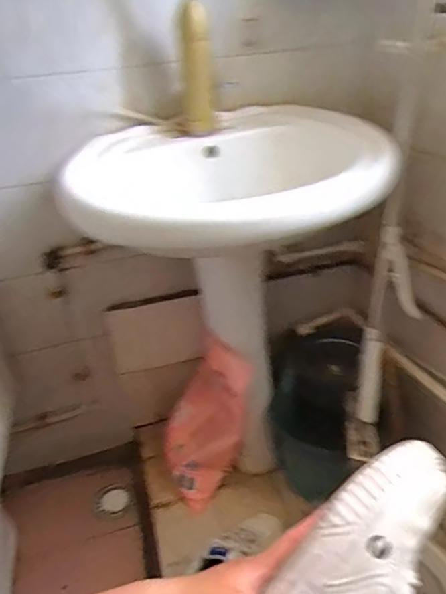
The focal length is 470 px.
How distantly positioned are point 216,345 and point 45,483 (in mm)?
635

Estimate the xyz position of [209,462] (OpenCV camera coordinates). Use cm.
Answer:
(-3.2, 38.9, 111.5)

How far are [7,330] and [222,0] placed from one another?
2.714ft

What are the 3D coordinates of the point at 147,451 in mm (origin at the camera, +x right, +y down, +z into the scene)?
(-208, 429, 1312)

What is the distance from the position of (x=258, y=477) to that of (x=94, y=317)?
54.9cm

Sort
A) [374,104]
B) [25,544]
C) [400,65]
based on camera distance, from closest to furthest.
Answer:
[400,65] < [25,544] < [374,104]

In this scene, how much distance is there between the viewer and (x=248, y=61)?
944 mm

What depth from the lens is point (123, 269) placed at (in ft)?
3.593

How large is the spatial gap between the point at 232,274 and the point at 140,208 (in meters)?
0.413

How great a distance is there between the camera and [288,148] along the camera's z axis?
98.6 centimetres

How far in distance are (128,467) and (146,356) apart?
342mm

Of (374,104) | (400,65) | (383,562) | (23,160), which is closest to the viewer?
(383,562)

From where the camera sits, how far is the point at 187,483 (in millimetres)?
1115

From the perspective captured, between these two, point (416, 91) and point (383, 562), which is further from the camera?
point (416, 91)

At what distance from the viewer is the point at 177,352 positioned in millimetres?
1232

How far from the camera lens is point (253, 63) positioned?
95.3cm

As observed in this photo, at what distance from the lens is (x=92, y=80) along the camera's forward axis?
87.6 cm

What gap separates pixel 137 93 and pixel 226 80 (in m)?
0.205

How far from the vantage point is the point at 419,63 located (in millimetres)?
792

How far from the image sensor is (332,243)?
46.59 inches

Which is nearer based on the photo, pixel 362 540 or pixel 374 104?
pixel 362 540

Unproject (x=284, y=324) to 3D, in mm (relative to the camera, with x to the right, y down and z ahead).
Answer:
(164, 73, 1274)

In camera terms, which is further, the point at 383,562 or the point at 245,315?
the point at 245,315
